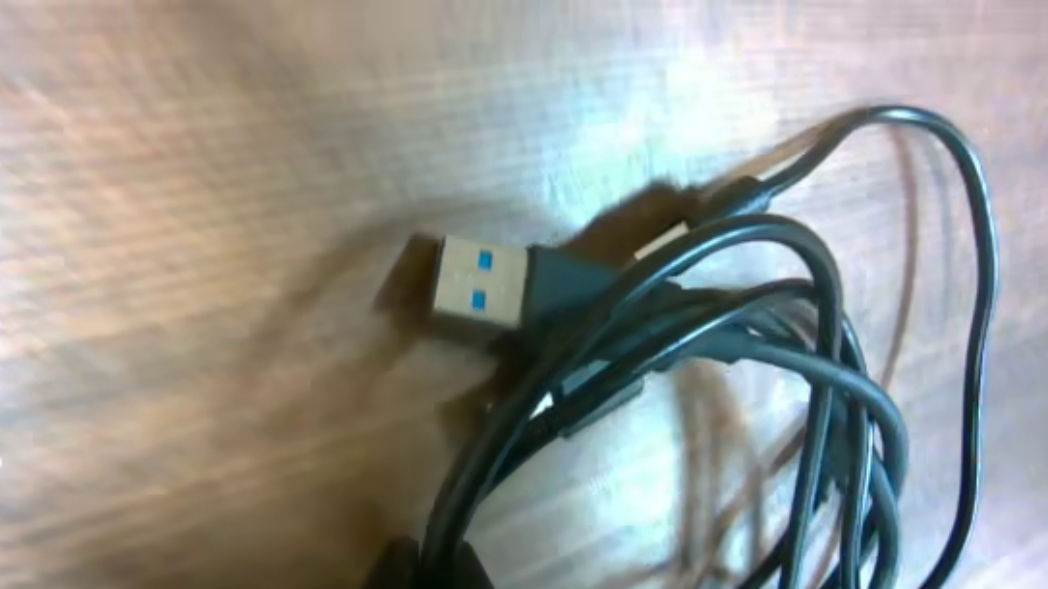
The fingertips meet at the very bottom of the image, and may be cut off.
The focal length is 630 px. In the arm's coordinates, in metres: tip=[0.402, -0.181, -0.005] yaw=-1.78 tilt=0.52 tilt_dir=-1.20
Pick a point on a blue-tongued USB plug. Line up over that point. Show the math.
Blue-tongued USB plug: pixel (483, 286)
Spot straight below the gripper: (411, 550)
Offset right in the image ≈ 0.007 m
Offset up in the image ≈ 0.042 m
Image right, in the arm's axes = (cos(yaw), sin(yaw)) = (cos(-1.78), sin(-1.78)) = (-0.208, -0.978)
Image up, in the arm's axes = (-sin(yaw), cos(yaw)) = (0.978, -0.208)
Move = offset right · image right + offset up · image up = 0.007 · (-0.208, -0.978) + 0.042 · (0.978, -0.208) = (0.040, -0.016) m
New position = tip + move = (0.402, -0.181) + (0.040, -0.016) = (0.442, -0.197) m
Length of the move = √(0.040² + (-0.016)²) = 0.043 m
Already lined up (within 0.02 m)? 0.043 ≥ 0.02, so no
